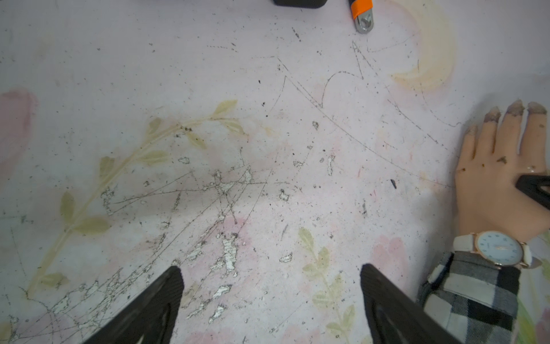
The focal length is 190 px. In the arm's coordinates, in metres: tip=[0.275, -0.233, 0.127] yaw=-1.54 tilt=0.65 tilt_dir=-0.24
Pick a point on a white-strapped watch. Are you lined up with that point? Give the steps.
White-strapped watch: pixel (478, 244)
Spot straight below the gripper: (250, 236)
Gap right in the image ~ 0.240 m
Gap up in the image ~ -0.010 m
Image right, in the arm's axes = (cos(yaw), sin(yaw)) = (cos(-1.54), sin(-1.54)) = (0.031, -1.000)
Image up, in the arm's axes = (-sin(yaw), cos(yaw)) = (1.000, 0.031)
Move = gap right * image right + gap up * image up = 0.240 * (0.031, -1.000) + (-0.010) * (1.000, 0.031) = (-0.003, -0.240) m
Goal = tip + move = (0.275, -0.233) + (-0.003, -0.240) = (0.272, -0.473) m
Length of the move = sqrt((-0.003)**2 + (-0.240)**2) = 0.240 m
Lined up (within 0.02 m)? 0.240 >= 0.02, so no
